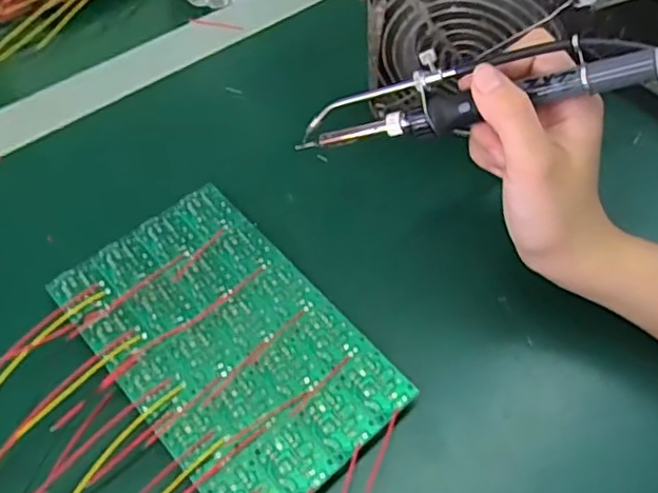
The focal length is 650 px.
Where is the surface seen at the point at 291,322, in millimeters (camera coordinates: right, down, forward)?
(-18, 39, 342)

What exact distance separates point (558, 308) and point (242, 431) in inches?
6.82

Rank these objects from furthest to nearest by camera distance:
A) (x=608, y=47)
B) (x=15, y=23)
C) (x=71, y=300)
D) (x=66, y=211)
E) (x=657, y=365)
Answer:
(x=15, y=23), (x=66, y=211), (x=71, y=300), (x=657, y=365), (x=608, y=47)

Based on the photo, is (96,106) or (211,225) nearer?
(211,225)

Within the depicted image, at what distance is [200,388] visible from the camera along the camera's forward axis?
327mm

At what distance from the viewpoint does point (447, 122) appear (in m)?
0.31

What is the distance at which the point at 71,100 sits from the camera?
45.9cm

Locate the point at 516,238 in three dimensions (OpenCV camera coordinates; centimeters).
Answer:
(9.0, -0.4, 30.7)

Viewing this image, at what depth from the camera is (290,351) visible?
0.33 metres

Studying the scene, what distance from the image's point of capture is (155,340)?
13.43 inches

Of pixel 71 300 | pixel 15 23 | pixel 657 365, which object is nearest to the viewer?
pixel 657 365

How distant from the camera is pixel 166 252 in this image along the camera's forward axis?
370 millimetres

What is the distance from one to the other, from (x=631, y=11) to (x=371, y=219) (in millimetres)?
222

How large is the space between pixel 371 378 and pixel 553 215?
118 mm

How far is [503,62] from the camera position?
11.64 inches

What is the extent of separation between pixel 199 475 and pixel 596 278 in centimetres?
20.6

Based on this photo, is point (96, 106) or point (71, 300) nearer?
point (71, 300)

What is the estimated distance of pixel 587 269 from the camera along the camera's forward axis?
1.004 feet

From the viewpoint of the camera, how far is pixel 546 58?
29.7cm

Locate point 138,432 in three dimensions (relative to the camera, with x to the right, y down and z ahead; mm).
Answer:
(-87, 86, 318)

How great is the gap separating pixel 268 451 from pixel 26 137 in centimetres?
27.1

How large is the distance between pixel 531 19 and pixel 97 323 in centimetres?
27.4

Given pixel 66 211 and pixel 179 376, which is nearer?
pixel 179 376
